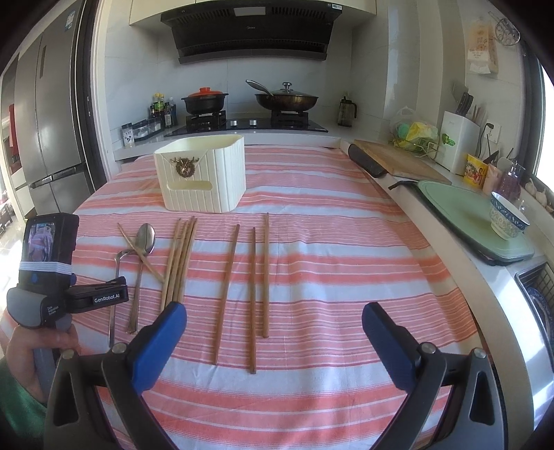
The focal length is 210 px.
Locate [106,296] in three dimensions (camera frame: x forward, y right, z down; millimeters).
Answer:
(174, -182, 62)

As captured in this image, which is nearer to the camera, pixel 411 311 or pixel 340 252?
pixel 411 311

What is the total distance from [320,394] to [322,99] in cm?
144.3

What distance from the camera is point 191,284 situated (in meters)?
0.260

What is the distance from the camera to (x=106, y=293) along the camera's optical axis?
0.175 m

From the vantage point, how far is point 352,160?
25.97 inches

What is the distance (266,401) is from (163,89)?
159.6cm

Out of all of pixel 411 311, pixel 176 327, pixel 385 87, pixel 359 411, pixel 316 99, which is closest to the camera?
pixel 176 327

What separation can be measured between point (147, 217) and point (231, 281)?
252 mm

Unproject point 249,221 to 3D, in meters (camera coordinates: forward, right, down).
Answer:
(0.371, -0.042, -0.032)

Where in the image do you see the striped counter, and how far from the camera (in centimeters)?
[346,242], 33.0 centimeters

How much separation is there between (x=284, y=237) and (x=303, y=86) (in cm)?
121.9

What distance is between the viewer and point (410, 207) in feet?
1.205

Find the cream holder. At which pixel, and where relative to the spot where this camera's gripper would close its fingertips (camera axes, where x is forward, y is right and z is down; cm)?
(204,173), offset (21.1, -12.0, -15.0)

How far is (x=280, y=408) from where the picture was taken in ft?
0.469

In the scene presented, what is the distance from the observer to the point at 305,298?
0.246 m

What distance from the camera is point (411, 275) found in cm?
27.1

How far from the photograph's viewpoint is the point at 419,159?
0.564 metres

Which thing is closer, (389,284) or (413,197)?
(389,284)
